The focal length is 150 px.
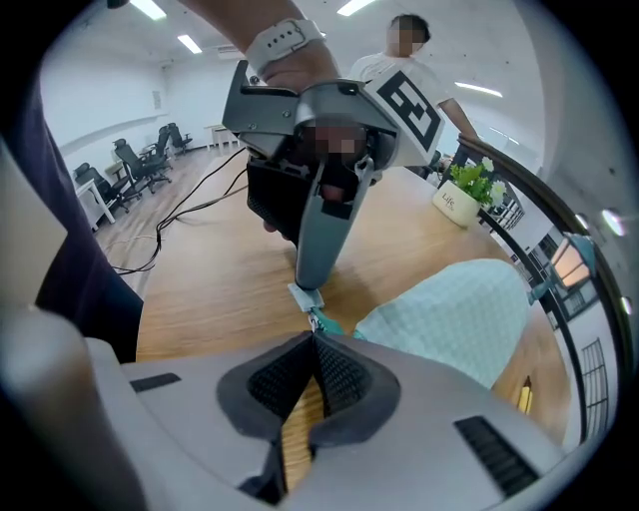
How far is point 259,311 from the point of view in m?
0.12

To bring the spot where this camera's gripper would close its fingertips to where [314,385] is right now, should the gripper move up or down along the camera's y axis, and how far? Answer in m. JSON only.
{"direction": "down", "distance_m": 0.038}

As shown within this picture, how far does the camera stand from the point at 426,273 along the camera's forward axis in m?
0.17

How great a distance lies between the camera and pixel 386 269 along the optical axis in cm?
16.7

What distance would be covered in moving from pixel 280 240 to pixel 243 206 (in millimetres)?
102

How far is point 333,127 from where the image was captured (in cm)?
9.0

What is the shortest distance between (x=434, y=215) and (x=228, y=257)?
42.0 cm

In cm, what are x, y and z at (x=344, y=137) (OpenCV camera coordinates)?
(2.1, -9.1, 9.6)

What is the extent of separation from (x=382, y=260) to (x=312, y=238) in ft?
0.34

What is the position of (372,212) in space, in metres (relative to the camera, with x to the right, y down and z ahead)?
(0.099, -0.080, 0.251)

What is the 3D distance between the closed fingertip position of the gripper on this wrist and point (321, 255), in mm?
58

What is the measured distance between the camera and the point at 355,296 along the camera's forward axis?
0.457ft

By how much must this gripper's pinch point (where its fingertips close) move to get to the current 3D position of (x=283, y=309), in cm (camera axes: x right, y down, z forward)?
(-2.2, -0.8, 1.7)

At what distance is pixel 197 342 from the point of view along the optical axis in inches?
3.62

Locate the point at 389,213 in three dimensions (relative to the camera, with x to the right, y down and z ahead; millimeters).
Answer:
(136, -83, 260)

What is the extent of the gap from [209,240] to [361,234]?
0.662 feet

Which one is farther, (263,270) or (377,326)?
(263,270)

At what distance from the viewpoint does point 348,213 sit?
10.8cm

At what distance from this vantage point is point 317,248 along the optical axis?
0.12m

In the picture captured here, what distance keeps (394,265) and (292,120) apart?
182 mm

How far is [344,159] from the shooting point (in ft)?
0.33

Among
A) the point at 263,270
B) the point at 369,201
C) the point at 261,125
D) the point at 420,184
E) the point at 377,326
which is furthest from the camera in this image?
the point at 420,184

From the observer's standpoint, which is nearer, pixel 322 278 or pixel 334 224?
pixel 334 224

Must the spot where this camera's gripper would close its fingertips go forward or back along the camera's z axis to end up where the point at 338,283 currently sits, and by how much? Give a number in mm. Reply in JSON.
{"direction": "forward", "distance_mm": 40}

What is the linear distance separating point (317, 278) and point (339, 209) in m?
0.06

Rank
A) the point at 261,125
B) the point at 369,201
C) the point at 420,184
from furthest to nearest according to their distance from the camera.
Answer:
the point at 420,184
the point at 369,201
the point at 261,125

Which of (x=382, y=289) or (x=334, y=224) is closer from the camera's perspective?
(x=334, y=224)
